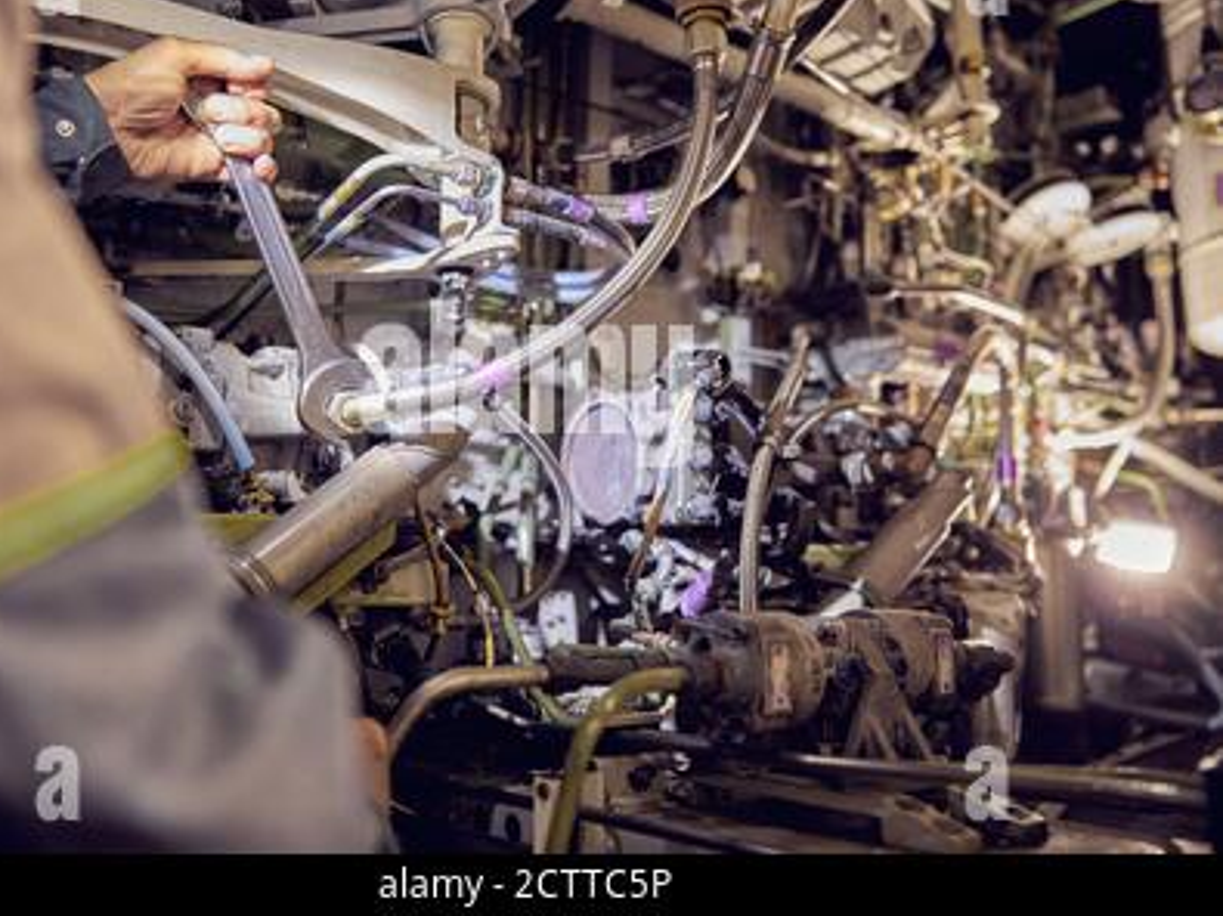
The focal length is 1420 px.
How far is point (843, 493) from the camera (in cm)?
157.7
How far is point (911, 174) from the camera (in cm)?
202.0
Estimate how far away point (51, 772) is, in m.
0.60
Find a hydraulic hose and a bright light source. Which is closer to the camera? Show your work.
Hydraulic hose: pixel (605, 295), depth ≈ 117.1 cm
Bright light source: pixel (1137, 546), depth ≈ 180.1 cm
Compare the depths: 117.1 < 180.1
Closer: hydraulic hose
